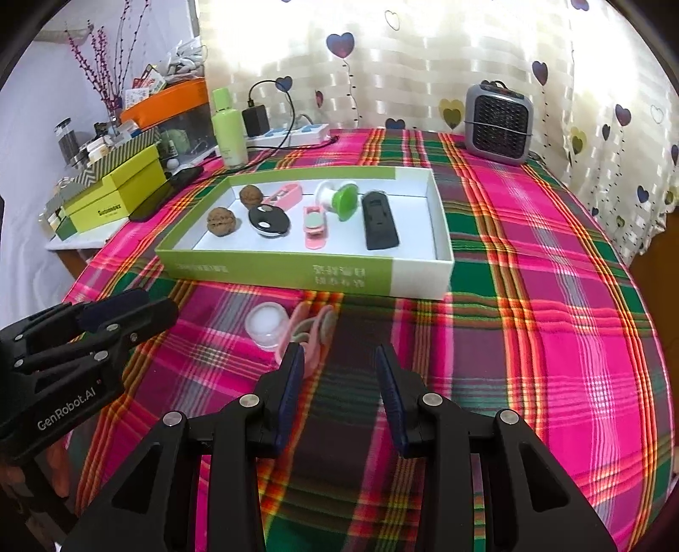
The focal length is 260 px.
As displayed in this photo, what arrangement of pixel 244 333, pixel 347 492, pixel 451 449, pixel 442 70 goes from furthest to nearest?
pixel 442 70 → pixel 244 333 → pixel 347 492 → pixel 451 449

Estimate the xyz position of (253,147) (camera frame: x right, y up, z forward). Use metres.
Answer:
(-0.166, 0.270, 0.445)

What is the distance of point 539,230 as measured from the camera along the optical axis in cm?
21.3

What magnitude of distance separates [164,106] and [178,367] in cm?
61.3

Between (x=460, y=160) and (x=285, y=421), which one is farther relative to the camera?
(x=460, y=160)

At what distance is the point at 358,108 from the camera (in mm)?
493

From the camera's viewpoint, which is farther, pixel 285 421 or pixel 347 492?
pixel 347 492

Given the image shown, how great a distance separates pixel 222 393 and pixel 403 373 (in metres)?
0.111

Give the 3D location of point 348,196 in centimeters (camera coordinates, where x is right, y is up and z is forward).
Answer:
(1.0, 8.1, 23.0)

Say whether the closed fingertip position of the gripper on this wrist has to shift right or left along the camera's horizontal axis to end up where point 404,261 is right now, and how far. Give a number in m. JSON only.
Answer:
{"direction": "right", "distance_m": 0.038}

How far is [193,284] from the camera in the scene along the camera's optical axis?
0.683ft

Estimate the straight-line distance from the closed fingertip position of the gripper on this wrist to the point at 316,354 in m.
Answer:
0.020

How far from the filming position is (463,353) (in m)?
0.141

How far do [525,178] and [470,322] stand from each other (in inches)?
12.50

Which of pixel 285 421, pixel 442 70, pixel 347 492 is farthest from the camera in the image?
pixel 442 70

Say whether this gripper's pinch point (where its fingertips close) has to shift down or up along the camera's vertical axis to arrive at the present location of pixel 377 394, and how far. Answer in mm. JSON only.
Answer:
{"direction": "down", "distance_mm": 23}

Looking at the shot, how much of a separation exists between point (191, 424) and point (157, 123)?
0.685 m

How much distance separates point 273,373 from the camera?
94 mm

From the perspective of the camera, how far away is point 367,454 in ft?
0.361

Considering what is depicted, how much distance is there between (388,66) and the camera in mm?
401

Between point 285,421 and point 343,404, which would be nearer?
point 285,421

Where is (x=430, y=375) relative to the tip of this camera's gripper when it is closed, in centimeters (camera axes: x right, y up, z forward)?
(5.2, -1.5, 0.6)

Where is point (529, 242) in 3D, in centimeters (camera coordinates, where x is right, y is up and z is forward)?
(18.7, 4.2, 20.2)

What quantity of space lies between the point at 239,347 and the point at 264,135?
469 mm

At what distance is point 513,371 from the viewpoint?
12.5 cm

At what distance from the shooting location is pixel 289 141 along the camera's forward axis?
444mm

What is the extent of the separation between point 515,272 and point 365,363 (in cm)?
14.4
